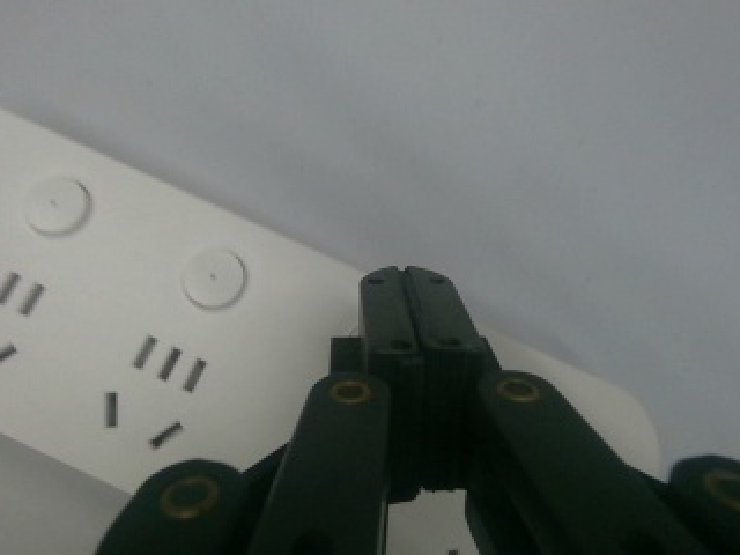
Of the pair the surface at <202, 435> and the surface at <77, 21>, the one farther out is the surface at <77, 21>.
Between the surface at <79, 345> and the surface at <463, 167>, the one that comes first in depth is the surface at <79, 345>.
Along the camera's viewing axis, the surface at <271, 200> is 15.5 centimeters out.
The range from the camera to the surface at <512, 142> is 17.0 centimeters.
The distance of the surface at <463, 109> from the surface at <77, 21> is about 13.1 centimeters.
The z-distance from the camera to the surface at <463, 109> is 17.0 centimeters.
